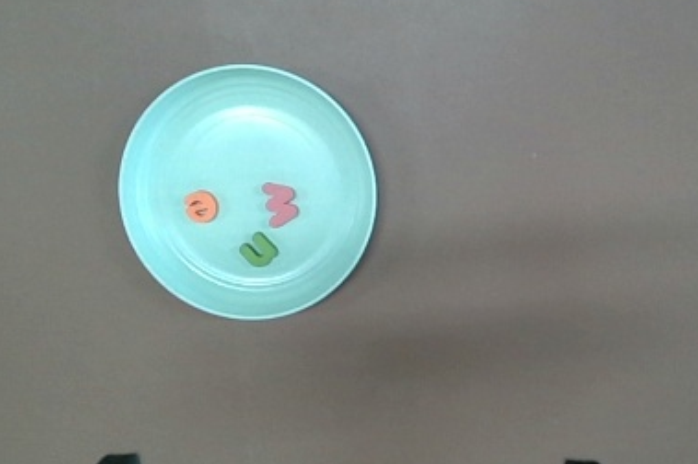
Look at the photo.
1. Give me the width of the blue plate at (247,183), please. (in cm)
19.6 centimetres
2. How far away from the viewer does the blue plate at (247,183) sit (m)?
0.567 metres
